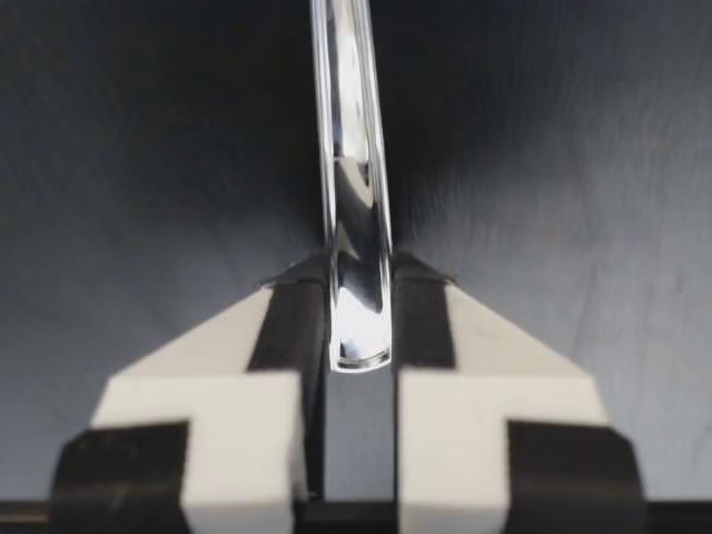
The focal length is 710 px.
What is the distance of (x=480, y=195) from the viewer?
0.162 m

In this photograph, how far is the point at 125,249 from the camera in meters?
0.169

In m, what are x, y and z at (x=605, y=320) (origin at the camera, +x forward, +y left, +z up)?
(0.176, -0.063, -0.011)

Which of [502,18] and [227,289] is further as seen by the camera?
[227,289]

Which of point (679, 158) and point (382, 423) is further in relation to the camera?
point (382, 423)

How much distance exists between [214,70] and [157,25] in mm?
14

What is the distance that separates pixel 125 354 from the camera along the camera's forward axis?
183 mm

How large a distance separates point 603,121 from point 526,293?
1.74 inches

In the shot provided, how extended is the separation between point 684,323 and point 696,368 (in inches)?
0.59

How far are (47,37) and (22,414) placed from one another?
103 mm

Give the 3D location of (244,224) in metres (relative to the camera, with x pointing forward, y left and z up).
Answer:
(0.165, 0.025, 0.012)

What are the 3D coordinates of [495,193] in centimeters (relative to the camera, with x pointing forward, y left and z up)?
(16.2, -3.3, 1.9)

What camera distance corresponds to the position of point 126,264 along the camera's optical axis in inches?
6.72

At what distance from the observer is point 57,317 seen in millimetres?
178

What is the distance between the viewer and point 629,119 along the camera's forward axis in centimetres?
15.3

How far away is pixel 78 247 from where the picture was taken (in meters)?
0.169

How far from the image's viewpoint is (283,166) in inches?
6.24

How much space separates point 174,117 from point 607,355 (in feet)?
0.396

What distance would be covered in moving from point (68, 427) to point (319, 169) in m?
0.104

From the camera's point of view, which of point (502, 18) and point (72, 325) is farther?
point (72, 325)

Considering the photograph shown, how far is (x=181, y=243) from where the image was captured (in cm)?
16.8
